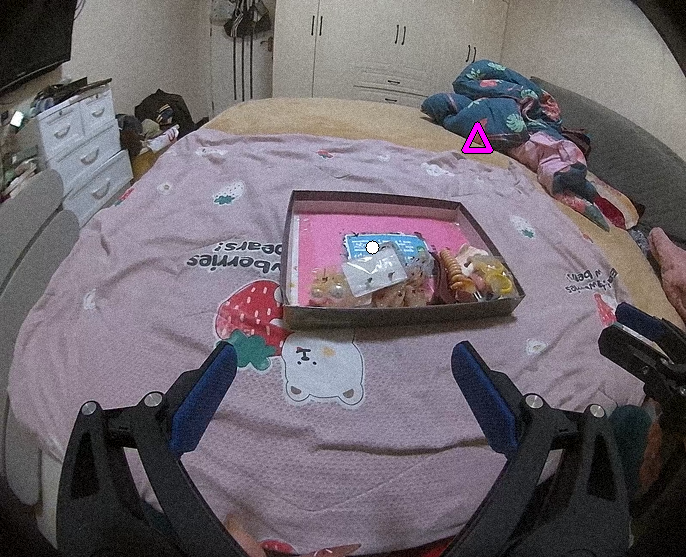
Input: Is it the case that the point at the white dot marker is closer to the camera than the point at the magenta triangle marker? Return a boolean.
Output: True
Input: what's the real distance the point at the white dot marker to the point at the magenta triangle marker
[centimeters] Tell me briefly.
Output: ~109.1 cm
